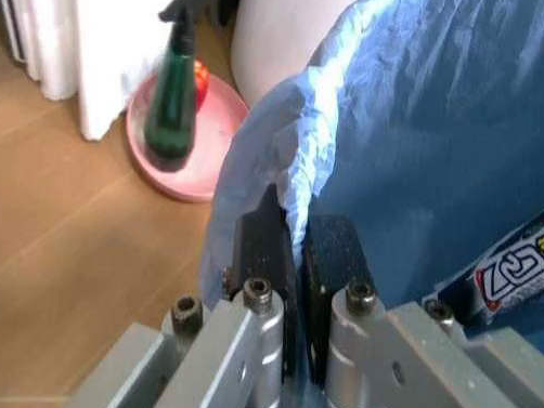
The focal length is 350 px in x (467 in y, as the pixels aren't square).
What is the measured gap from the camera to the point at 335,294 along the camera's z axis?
3.56 inches

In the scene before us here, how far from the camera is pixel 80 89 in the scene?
0.47 metres

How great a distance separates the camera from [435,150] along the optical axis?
0.20m

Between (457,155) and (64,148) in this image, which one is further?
(64,148)

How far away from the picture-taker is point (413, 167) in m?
0.21

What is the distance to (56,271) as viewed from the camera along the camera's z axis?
43.0 cm

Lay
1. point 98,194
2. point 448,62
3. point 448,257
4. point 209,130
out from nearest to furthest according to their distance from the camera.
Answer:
1. point 448,62
2. point 448,257
3. point 98,194
4. point 209,130

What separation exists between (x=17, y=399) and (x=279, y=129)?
1.349 ft

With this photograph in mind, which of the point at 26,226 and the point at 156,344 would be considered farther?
the point at 26,226

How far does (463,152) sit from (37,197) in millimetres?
496

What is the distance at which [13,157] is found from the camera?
18.45 inches

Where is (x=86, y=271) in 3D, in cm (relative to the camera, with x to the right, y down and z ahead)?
(-24.0, 6.5, 44.3)

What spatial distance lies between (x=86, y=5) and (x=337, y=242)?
0.43 metres

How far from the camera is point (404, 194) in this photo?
220 mm

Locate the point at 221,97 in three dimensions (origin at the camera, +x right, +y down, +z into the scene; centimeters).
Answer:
(-9.1, -14.4, 63.2)

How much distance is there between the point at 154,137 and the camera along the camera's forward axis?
1.650 ft

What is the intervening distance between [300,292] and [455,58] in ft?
0.42

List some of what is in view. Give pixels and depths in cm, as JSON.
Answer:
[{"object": "green spray bottle", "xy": [173, 106], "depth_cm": 47.8}, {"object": "blue bag", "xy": [371, 161], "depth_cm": 20.6}]
